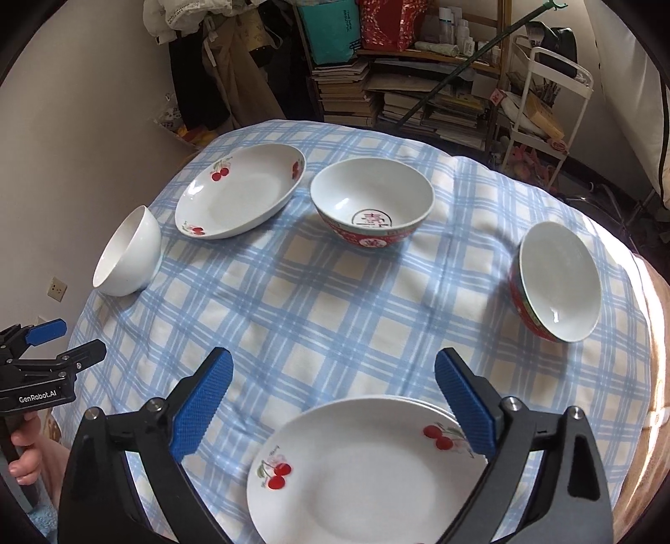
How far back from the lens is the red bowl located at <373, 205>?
Somewhere near 27.2 centimetres.
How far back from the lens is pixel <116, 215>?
Somewhere near 81.5 centimetres.
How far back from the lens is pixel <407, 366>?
Somewhere near 19.7 centimetres.
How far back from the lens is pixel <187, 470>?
Somewhere near 17.6 centimetres.
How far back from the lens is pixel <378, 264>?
Somewhere near 23.7 centimetres.
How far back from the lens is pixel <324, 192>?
Somewhere near 24.5 centimetres.
